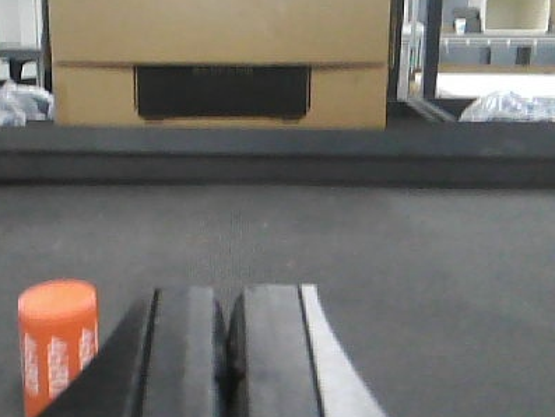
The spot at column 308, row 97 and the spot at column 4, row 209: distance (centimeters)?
About 42.5 cm.
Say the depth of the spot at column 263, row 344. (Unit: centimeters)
About 9.6 cm.
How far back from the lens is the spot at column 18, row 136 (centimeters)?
About 90.5 cm.
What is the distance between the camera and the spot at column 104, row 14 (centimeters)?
About 88.2 cm.
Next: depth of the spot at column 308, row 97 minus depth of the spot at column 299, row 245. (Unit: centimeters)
About 21.7 cm.
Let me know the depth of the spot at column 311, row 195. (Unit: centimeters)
About 90.6 cm.
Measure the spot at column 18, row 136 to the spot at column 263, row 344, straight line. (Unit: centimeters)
About 88.7 cm.
